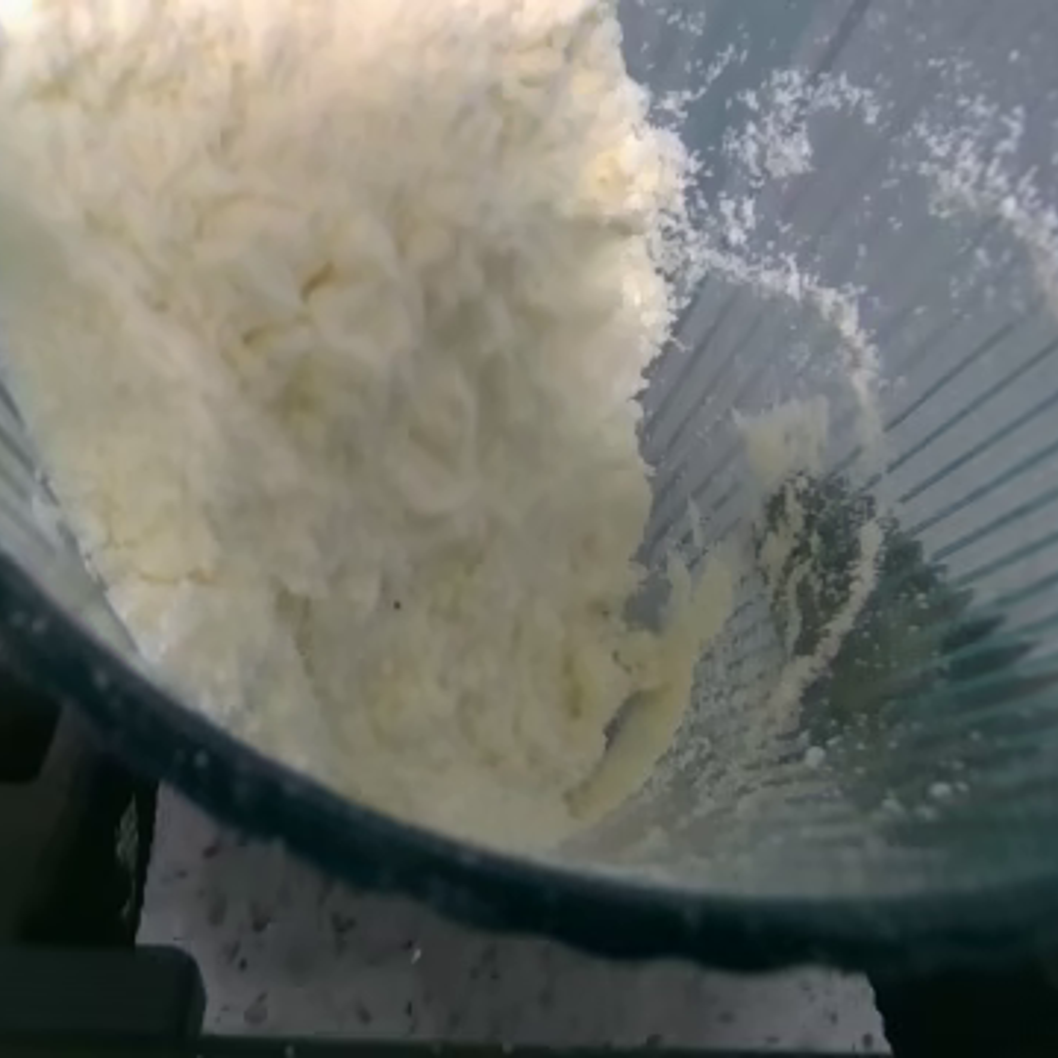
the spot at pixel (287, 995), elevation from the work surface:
0.0 inches
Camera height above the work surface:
6.1 inches
